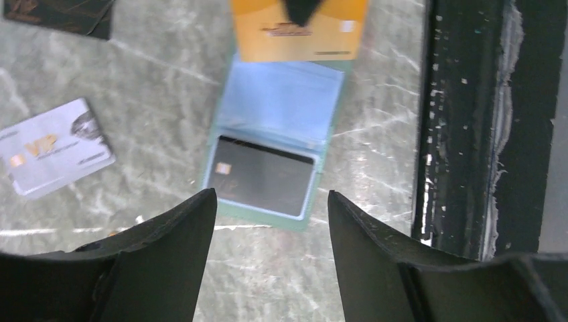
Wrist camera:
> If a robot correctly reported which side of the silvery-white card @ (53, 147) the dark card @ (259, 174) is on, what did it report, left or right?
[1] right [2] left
[1] right
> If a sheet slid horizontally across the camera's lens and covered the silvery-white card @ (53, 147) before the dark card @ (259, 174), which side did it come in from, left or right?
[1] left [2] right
[1] left
